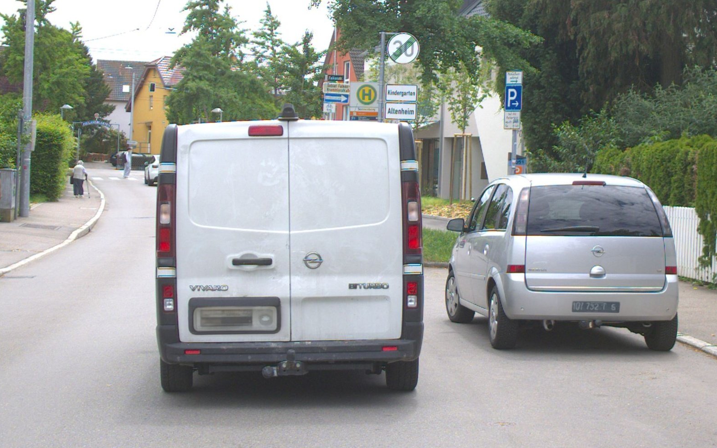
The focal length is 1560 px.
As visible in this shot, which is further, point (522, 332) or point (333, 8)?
point (333, 8)

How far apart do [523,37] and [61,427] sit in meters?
20.9

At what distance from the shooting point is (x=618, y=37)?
3195 cm

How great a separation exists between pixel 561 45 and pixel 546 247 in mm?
21994

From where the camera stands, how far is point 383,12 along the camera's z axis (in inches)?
1144

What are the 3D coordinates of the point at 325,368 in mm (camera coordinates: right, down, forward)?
(-214, 920, 10015)

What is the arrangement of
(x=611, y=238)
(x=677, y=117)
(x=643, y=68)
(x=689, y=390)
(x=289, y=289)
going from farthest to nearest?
(x=643, y=68) > (x=677, y=117) > (x=611, y=238) > (x=689, y=390) > (x=289, y=289)

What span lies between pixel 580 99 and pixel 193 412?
25.1 metres

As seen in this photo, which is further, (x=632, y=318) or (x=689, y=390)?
(x=632, y=318)

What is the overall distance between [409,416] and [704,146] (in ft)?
50.4

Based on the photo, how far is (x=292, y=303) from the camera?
10.1 meters

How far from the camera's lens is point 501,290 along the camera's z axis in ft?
47.2

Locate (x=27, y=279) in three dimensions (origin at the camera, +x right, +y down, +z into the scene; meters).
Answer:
(-4.96, 0.83, 23.32)

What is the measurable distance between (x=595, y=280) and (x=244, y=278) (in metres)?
4.57

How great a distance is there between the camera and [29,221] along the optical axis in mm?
38641

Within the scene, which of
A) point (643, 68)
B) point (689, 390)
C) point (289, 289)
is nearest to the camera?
point (289, 289)

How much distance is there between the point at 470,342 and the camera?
14981 mm

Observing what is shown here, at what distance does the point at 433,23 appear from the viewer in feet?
95.7

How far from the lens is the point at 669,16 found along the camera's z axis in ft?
101

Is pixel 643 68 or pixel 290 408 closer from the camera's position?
pixel 290 408

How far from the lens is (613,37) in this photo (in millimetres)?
32059

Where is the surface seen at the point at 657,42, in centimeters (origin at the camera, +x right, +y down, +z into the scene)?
(604, -364, 3149)

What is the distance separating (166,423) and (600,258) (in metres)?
5.08
